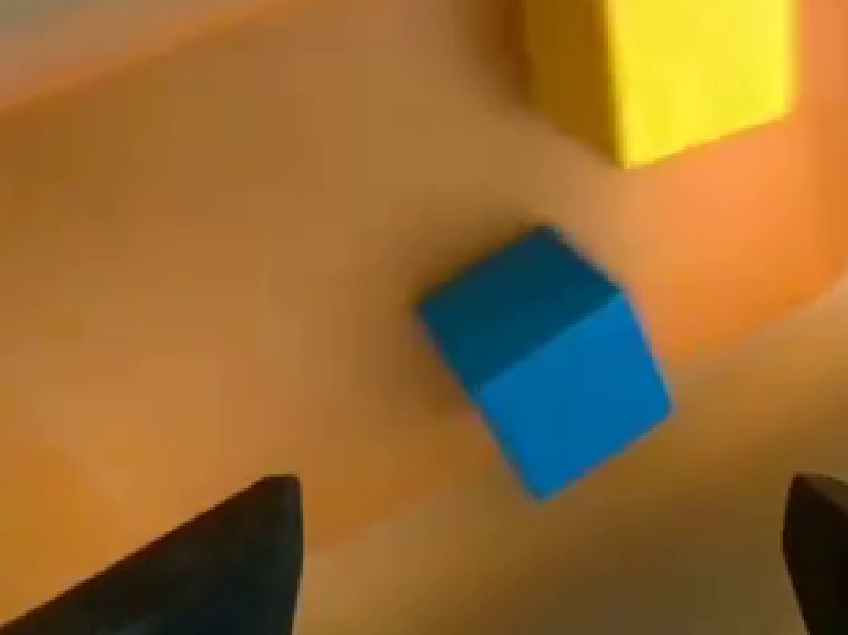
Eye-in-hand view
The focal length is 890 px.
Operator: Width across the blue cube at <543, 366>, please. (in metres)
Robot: 0.030 m.
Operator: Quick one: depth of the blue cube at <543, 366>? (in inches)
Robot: 5.6 in.
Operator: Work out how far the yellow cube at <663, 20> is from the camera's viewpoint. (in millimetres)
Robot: 115 mm.
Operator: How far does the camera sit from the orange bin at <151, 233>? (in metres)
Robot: 0.137 m.
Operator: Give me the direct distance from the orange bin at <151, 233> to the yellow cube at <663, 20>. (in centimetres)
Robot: 8.2 cm.
